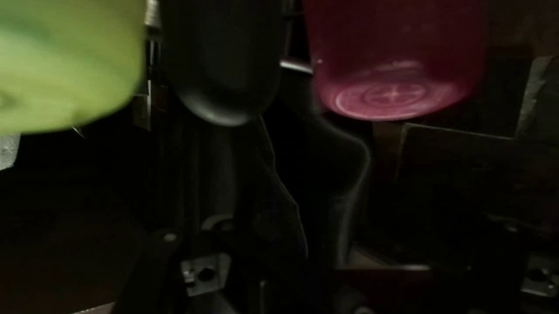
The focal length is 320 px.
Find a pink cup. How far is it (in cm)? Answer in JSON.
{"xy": [395, 61], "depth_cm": 9.6}
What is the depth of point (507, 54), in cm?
19.5
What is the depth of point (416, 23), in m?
0.092
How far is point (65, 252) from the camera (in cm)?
65.5
